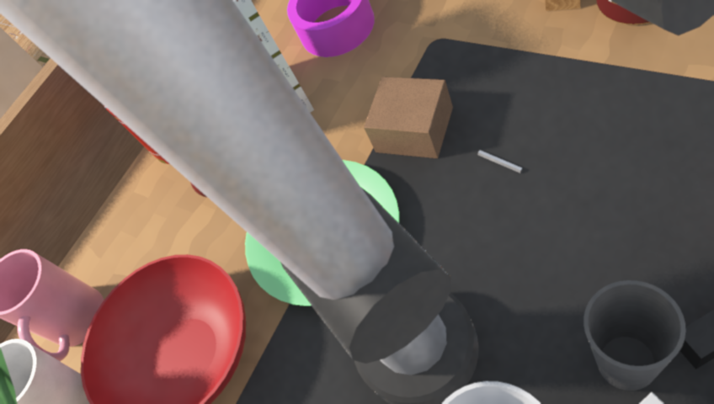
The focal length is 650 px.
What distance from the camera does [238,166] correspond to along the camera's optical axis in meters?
0.268

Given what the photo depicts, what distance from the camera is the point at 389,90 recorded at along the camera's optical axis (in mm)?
689

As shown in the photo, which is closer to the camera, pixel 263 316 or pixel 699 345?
pixel 699 345

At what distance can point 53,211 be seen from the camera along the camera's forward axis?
2.761 feet

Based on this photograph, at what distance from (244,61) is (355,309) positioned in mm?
192

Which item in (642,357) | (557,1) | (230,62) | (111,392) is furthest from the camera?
(557,1)

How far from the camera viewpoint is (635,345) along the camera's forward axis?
532 mm

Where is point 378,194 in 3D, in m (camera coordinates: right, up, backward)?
(0.022, 0.007, -0.669)

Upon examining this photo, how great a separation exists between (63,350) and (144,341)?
83 mm

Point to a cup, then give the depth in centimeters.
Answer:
[633, 332], 52.7 centimeters

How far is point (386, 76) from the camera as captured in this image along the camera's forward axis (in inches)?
30.18

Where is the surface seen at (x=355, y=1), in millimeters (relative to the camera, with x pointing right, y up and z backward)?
(-2, 241, -776)

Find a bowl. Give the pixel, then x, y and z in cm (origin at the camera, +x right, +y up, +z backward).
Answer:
(165, 335), at (-20.0, -13.9, -67.4)

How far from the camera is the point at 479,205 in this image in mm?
643

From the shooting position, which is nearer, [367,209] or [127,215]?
[367,209]

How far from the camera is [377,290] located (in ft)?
1.267

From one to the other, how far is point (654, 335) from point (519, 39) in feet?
1.223

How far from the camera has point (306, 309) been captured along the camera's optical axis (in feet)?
2.113

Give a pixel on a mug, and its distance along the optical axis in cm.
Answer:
[48, 302], 64.6 cm

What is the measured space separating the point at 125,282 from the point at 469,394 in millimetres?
386
